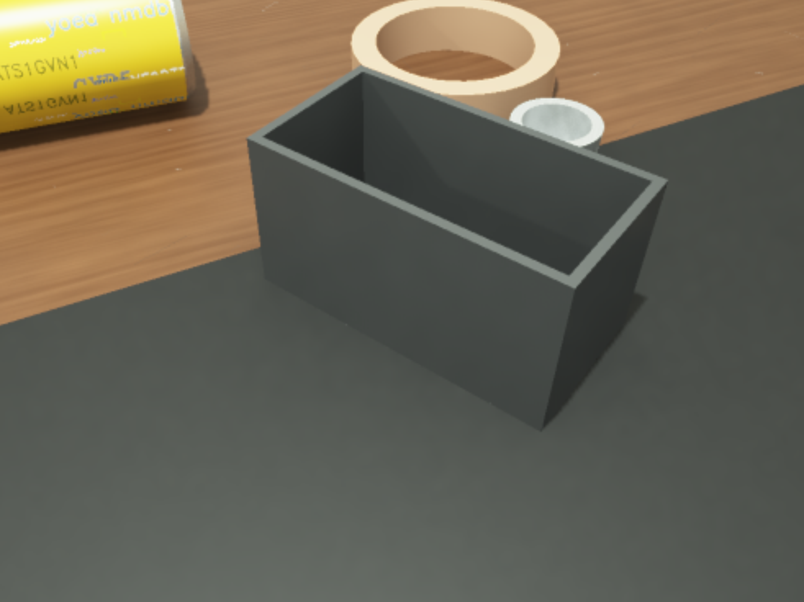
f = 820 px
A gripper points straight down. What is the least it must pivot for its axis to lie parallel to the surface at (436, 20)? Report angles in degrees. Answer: 0°
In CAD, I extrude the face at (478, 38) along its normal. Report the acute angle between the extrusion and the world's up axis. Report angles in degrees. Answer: 90°
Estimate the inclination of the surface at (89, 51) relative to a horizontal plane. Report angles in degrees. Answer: 72°
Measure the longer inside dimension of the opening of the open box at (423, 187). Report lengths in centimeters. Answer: 10.9 centimeters
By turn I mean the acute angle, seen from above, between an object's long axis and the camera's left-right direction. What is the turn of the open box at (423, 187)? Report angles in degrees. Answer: 36°
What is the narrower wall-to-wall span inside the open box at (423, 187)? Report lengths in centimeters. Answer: 5.3 centimeters
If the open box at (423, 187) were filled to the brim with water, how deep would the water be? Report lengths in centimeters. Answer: 5.8 centimeters
